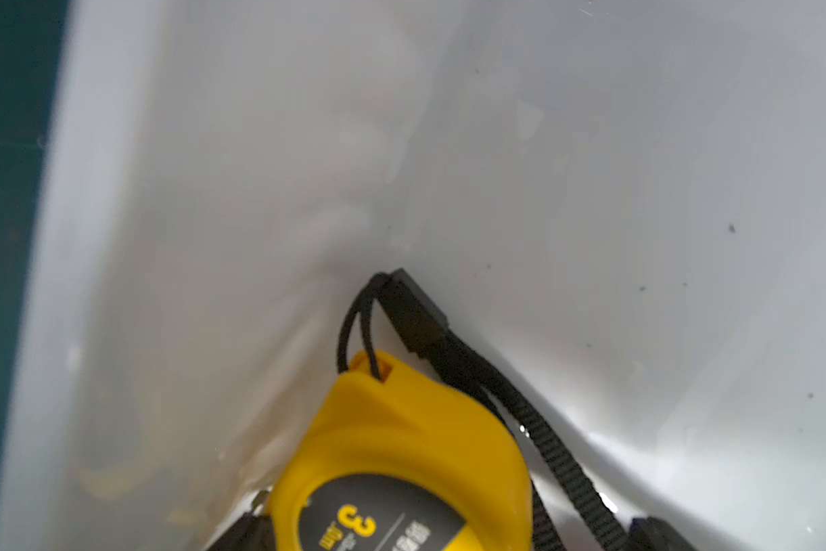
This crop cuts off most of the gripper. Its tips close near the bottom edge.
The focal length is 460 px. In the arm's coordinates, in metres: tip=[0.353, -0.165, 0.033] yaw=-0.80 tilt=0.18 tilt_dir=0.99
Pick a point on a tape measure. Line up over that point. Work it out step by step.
Tape measure: at (402, 490)
Going straight down, the gripper lands at: (451, 544)
Error right in the image ≈ -0.009 m
Error up in the image ≈ 0.018 m
Image right, in the arm's axes = (cos(yaw), sin(yaw)) = (cos(-0.80), sin(-0.80)) = (0.697, -0.717)
Image up, in the arm's axes = (-sin(yaw), cos(yaw)) = (0.717, 0.697)
Move = error right × image right + error up × image up = -0.009 × (0.697, -0.717) + 0.018 × (0.717, 0.697) = (0.007, 0.019) m
New position = tip + move = (0.353, -0.165) + (0.007, 0.019) = (0.360, -0.146) m
Length of the move = √(0.007² + 0.019²) = 0.02025 m
Lined up before moving (within 0.02 m)? 0.02025 ≥ 0.02, so no
